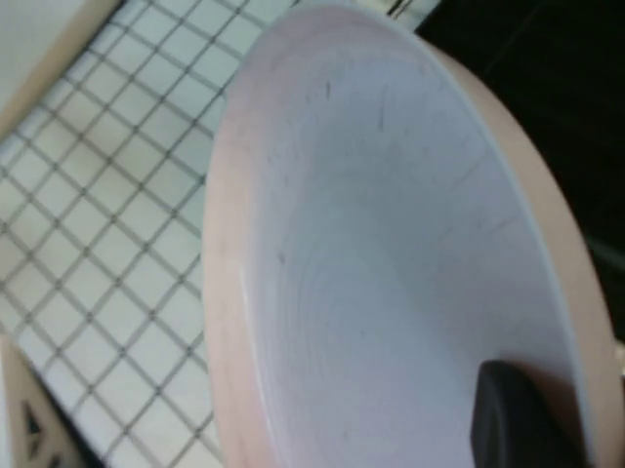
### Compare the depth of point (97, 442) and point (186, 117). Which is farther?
point (186, 117)

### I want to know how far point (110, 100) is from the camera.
63.2 cm

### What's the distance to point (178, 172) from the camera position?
57.3 cm

